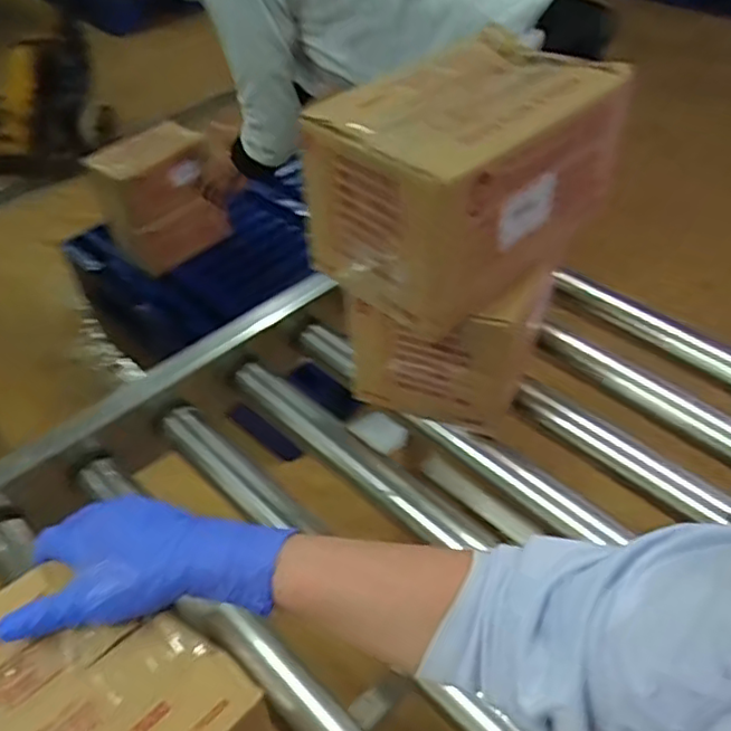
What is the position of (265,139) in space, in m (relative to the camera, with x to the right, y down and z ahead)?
(-0.175, -0.396, 1.185)

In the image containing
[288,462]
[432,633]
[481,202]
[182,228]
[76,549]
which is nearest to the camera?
[432,633]

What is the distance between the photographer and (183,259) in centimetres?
184.2

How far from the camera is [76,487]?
67.9cm

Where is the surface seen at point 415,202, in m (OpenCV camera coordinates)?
(0.037, -0.122, 0.508)

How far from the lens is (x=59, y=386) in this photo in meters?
2.132

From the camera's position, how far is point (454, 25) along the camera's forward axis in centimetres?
100.8

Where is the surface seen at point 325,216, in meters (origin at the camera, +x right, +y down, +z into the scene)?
(-0.035, -0.130, 0.590)

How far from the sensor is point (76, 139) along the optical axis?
8.543 feet

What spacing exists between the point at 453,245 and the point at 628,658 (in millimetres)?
330

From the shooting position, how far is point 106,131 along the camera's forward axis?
2.565 meters

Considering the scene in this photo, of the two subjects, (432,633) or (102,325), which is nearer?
(432,633)

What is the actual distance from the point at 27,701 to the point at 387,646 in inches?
7.95

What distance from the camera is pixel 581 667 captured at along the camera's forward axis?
0.319 m

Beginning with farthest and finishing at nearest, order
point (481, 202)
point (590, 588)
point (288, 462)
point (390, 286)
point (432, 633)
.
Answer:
point (288, 462) → point (390, 286) → point (481, 202) → point (432, 633) → point (590, 588)

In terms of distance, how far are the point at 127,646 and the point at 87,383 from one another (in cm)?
194.3

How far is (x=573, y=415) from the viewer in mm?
729

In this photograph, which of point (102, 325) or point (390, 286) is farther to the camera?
point (102, 325)

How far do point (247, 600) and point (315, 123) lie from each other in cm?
35.8

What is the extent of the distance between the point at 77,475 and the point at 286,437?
0.212m

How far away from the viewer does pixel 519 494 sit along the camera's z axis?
0.675 m

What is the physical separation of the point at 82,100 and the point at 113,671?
2561 millimetres

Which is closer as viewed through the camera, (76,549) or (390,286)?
(76,549)
